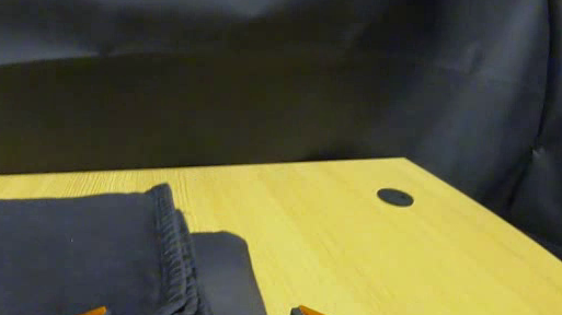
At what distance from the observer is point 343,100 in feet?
1.70

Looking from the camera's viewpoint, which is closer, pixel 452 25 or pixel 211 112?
pixel 211 112

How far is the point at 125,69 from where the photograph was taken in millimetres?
375

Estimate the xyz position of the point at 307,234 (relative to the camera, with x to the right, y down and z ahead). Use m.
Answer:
(0.030, 0.092, 0.362)

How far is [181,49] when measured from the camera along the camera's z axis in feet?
1.27

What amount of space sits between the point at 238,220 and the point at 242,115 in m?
0.17

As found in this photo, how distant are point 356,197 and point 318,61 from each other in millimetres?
214

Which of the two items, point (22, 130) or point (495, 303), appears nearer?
point (495, 303)

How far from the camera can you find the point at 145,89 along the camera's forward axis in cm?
39.8

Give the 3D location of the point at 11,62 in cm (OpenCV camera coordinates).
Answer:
(-31.0, -13.8, 31.1)

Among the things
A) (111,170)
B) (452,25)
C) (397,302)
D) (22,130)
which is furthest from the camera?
(452,25)

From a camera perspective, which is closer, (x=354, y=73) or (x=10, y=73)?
(x=10, y=73)

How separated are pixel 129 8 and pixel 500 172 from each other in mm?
860

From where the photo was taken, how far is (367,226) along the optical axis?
0.39 meters

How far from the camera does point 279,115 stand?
0.49 meters

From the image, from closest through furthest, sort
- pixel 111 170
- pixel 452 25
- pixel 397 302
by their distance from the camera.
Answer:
pixel 397 302
pixel 111 170
pixel 452 25

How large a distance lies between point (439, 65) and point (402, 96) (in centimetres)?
10.2

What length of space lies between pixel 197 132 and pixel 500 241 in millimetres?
443

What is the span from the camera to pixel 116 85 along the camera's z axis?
38.1 centimetres

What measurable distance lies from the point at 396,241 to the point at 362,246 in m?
0.05

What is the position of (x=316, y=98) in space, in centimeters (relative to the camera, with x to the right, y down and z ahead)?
(5.3, -9.6, 49.9)

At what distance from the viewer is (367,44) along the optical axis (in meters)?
0.48

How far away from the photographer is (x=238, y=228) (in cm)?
35.4
